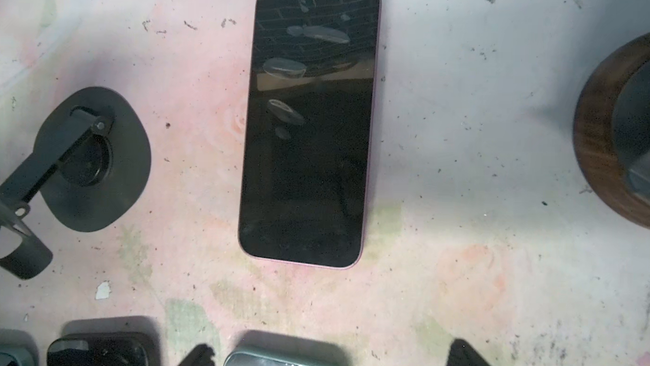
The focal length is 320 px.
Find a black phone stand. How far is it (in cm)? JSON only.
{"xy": [82, 165], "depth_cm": 20.0}
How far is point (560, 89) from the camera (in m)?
0.164
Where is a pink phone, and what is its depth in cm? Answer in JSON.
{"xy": [309, 122], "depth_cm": 17.5}
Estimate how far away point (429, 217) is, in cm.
17.2
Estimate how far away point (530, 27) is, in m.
0.168
